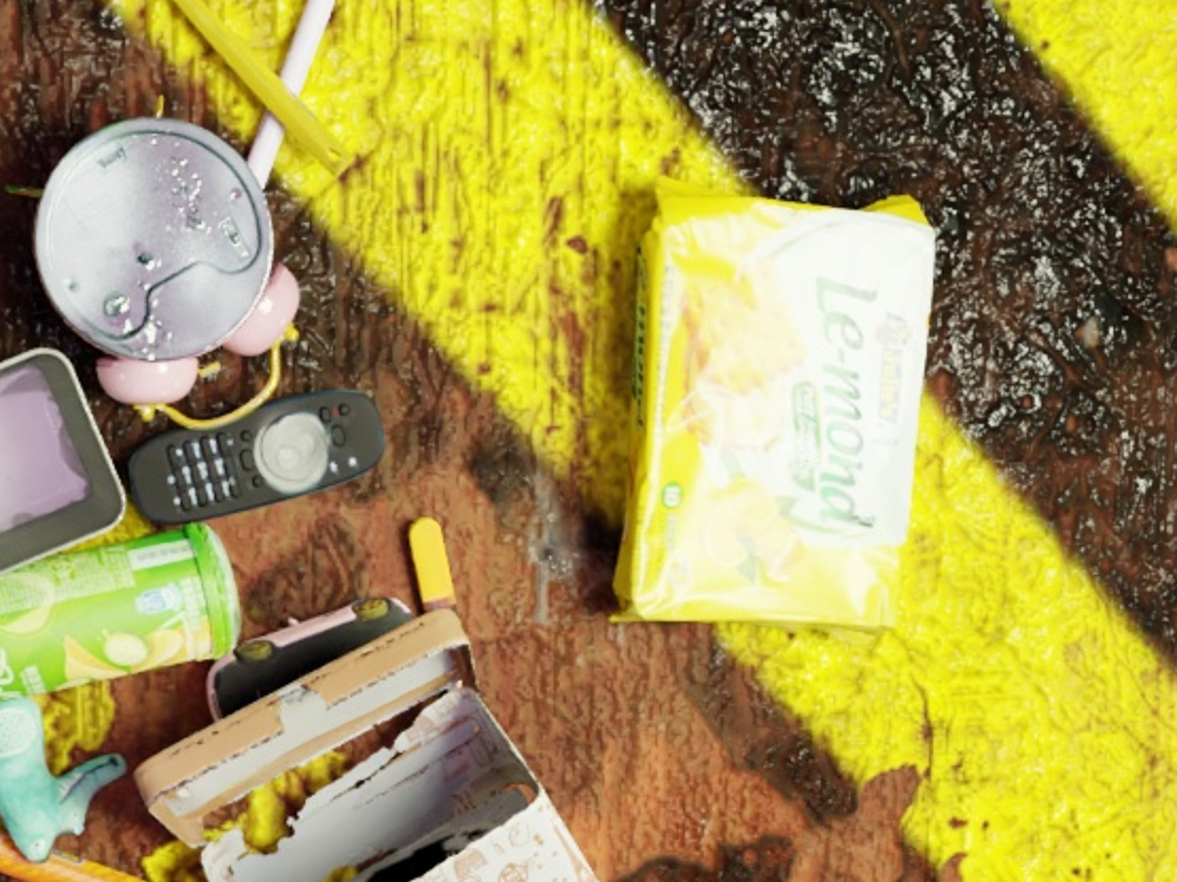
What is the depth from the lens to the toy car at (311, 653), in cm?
103.5
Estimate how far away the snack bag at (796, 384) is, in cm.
104.4
